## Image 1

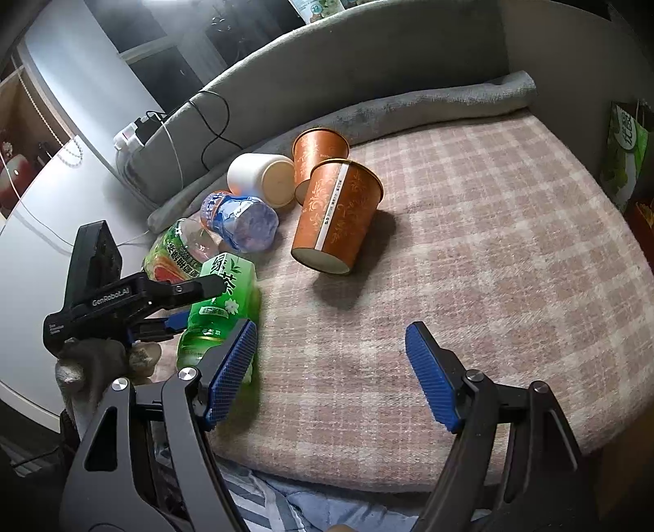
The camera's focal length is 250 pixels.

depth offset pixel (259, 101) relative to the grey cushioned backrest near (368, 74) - 0.050 m
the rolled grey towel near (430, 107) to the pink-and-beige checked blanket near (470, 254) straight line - 0.221 m
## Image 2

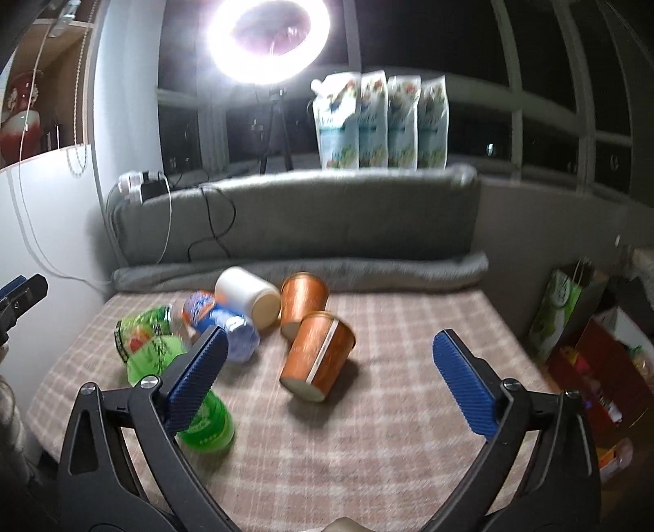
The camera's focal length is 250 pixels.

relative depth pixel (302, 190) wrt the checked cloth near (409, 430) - 0.226 m
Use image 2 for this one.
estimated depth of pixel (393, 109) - 0.471 m
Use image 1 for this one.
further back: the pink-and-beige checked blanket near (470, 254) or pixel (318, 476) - the pink-and-beige checked blanket near (470, 254)
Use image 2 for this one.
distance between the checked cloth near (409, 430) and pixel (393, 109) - 0.570 m
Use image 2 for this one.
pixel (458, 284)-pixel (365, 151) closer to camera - pixel (458, 284)
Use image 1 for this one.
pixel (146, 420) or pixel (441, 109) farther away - pixel (441, 109)
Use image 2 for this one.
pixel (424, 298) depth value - 0.411 m
